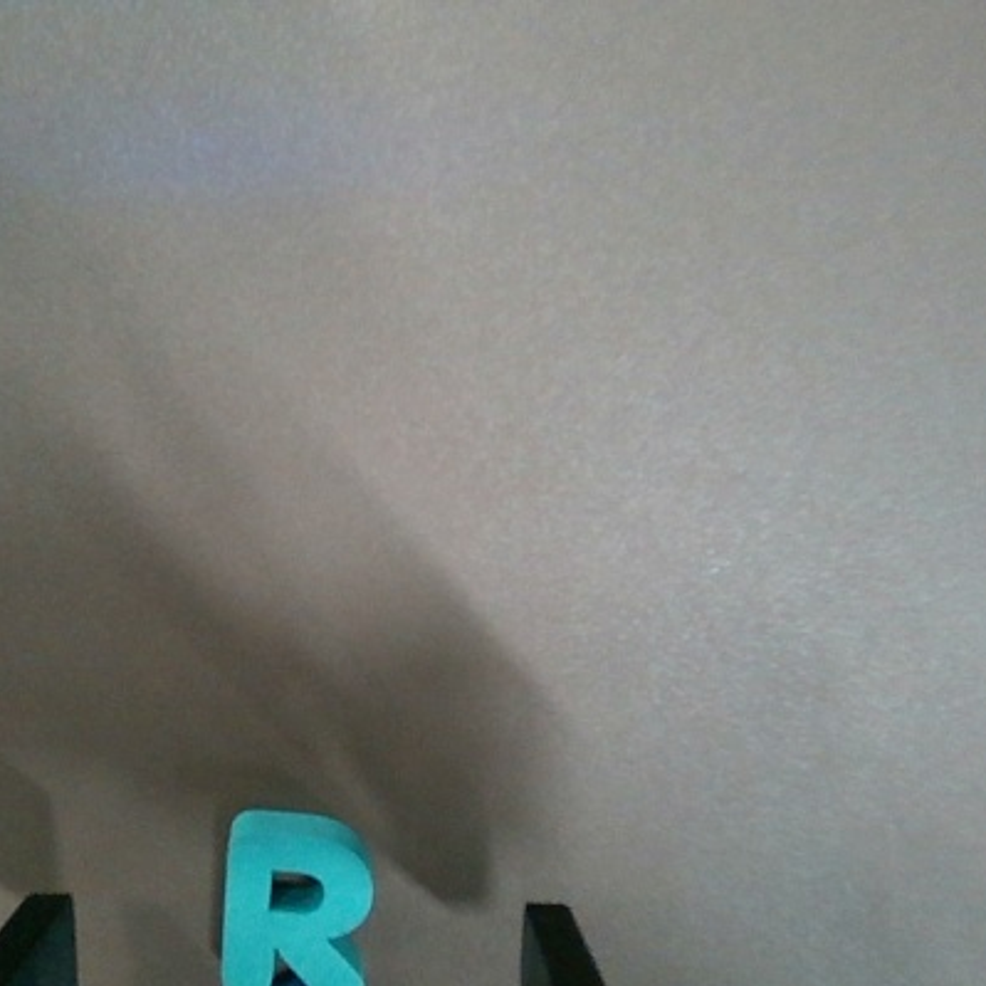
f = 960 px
- estimated width of the teal letter located at column 297, row 876 (cm): 2.4
